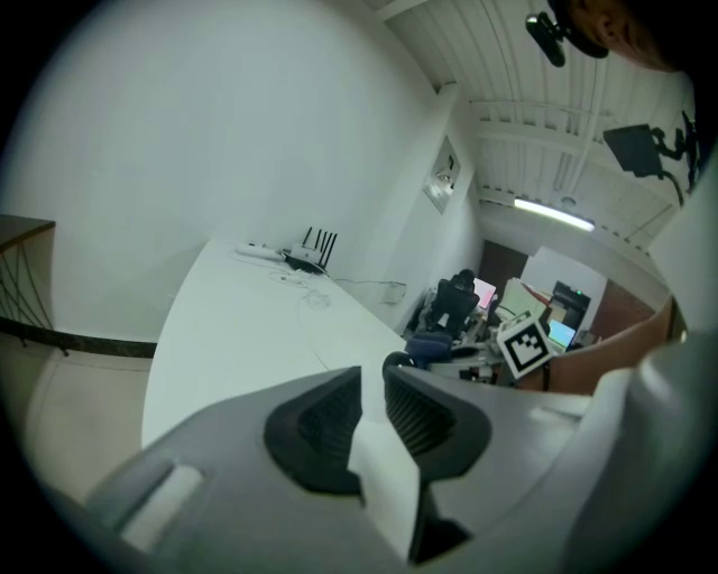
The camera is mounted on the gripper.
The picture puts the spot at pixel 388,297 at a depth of 58.4 inches.
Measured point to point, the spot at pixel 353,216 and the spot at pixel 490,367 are 45.3 inches apart.
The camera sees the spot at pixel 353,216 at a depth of 45.0 inches.
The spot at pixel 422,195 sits 47.1 inches from the camera.
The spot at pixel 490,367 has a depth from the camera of 7.5 inches.
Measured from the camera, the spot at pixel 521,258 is 125.2 inches away.
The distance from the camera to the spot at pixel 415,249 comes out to 57.1 inches.
